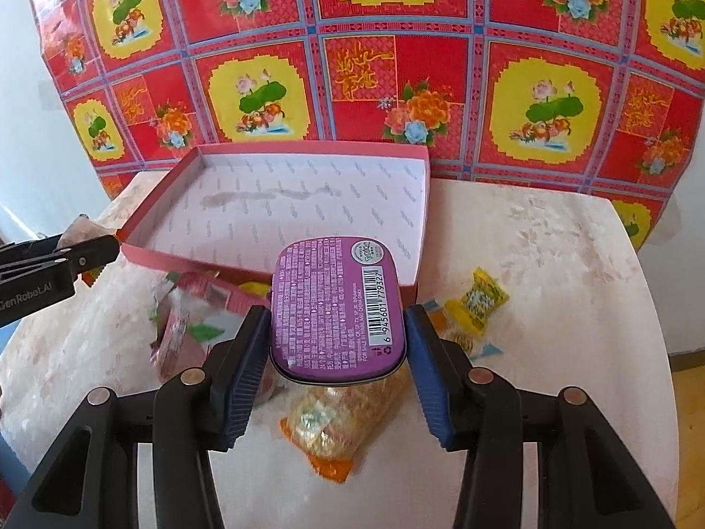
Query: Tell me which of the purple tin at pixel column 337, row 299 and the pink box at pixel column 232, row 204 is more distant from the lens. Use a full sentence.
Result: Between the purple tin at pixel column 337, row 299 and the pink box at pixel column 232, row 204, the greater distance from the camera belongs to the pink box.
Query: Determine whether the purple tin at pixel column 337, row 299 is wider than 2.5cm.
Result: Yep.
